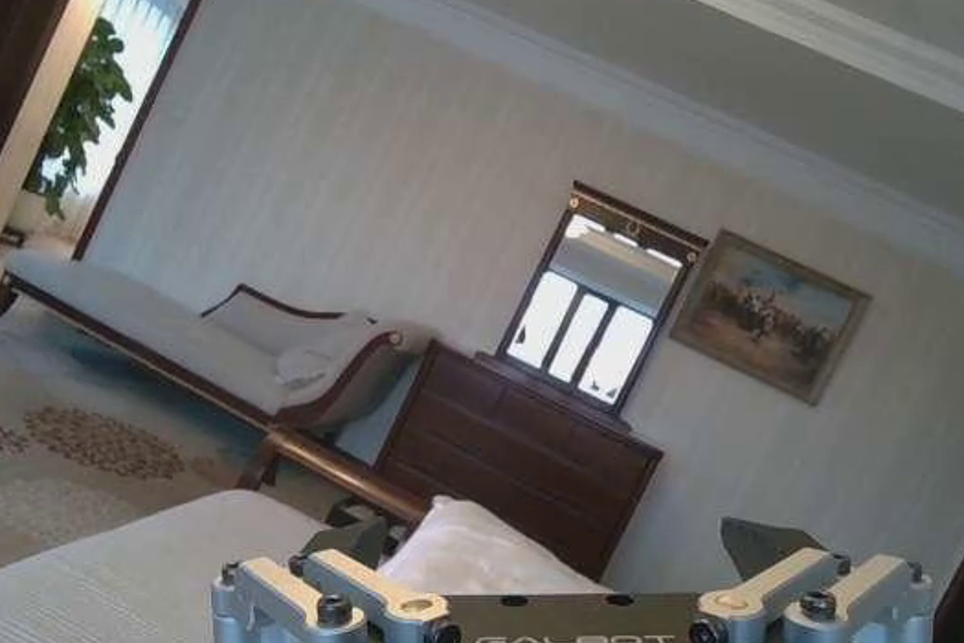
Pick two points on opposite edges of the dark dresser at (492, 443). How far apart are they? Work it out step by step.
Actual size ≈ 112.7 cm
Edge pixels: (406, 402), (632, 510)
Size in pixels = √((632 - 406)² + (510 - 402)²) = 250 px
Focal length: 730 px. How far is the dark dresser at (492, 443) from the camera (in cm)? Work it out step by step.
Depth = focal length × actual size / size in pixels = 730 × 112.7 / 250 = 329.1 cm
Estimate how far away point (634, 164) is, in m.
3.693
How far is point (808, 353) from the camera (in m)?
3.591
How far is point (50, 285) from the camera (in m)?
3.259
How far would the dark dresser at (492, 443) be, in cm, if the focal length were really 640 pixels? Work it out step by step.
Depth = focal length × actual size / size in pixels = 640 × 112.7 / 250 = 288.5 cm
